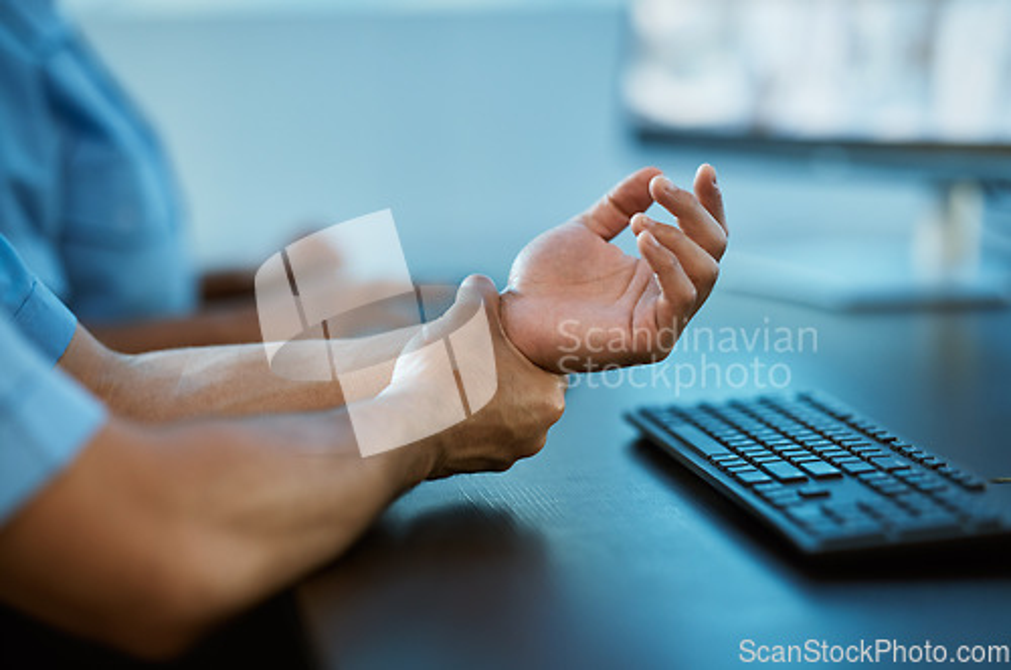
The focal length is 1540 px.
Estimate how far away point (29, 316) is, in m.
1.100
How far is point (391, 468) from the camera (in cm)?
93.9
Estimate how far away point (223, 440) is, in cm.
88.3
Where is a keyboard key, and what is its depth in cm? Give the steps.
Location: (698, 440)
Edges: (668, 426), (728, 452)
Apparent span = sqrt((728 - 668)^2 + (452 - 426)^2) = 65 px
Physical span: about 4.5 cm
Distance = focal length * physical span / apparent span = 1540 * 4.5 / 65 = 106.6 cm
